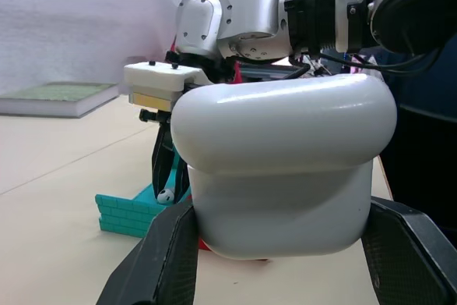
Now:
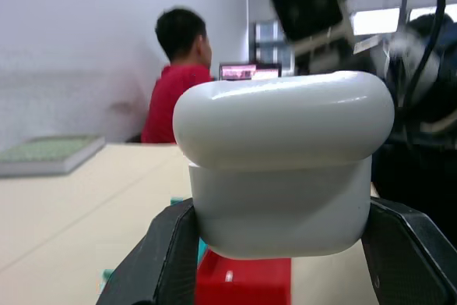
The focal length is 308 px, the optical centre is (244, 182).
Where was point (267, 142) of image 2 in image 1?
moved
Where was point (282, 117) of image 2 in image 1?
moved
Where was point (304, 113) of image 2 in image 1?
moved
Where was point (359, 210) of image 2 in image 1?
on the gripper
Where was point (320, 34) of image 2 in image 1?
out of view
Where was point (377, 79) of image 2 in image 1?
on the gripper
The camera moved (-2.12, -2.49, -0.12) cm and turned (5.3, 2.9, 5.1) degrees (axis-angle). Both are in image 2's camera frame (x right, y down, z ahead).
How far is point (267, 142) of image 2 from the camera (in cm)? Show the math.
Match in image 1: it moved, so can't triangulate
Depth by eye ≈ 7.1 cm
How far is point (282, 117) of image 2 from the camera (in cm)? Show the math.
Match in image 1: it moved, so can't triangulate
Depth by eye ≈ 7.0 cm
